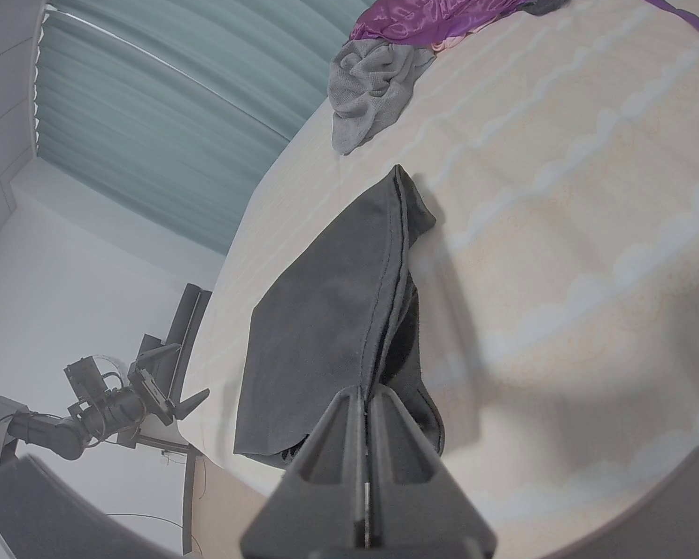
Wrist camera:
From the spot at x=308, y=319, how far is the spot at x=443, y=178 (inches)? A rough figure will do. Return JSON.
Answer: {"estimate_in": 7}
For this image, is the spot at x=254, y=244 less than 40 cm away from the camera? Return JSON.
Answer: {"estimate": false}
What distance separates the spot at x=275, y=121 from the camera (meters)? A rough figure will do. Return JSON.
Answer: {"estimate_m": 1.42}
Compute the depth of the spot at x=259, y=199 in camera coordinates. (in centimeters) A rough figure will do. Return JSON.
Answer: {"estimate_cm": 108}
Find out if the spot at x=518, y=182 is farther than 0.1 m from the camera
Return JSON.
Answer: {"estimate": true}
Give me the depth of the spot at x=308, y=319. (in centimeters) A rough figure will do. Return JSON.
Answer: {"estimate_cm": 23}
